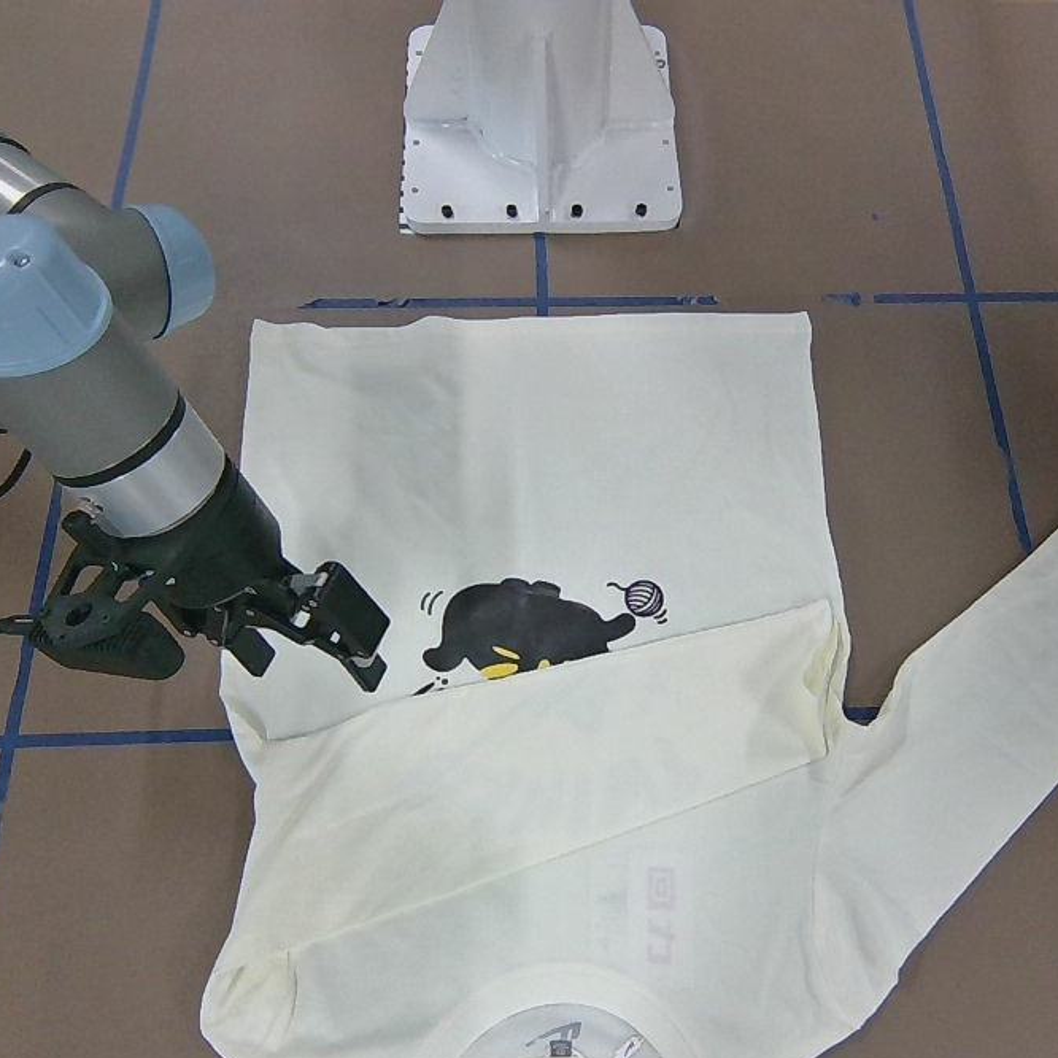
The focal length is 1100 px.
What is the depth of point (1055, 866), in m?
0.810
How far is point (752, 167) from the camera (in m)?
1.080
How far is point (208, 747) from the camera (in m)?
0.815
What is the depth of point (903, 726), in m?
0.841
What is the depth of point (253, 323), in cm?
97.2
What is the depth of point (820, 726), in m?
0.824
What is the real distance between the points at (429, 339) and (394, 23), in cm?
40.9
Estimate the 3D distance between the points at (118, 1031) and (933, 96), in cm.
111.0
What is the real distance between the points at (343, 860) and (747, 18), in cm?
94.6
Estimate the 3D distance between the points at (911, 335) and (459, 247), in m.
0.426
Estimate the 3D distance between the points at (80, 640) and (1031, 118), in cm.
103.4
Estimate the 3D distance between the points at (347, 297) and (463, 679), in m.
0.387
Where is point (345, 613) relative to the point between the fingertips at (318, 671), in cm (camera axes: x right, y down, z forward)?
4.1, -4.0, -9.1
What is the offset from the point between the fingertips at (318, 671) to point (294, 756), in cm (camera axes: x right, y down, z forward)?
-4.2, 7.0, 8.8
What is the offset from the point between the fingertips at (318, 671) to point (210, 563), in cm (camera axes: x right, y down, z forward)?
-2.2, -6.8, -12.9
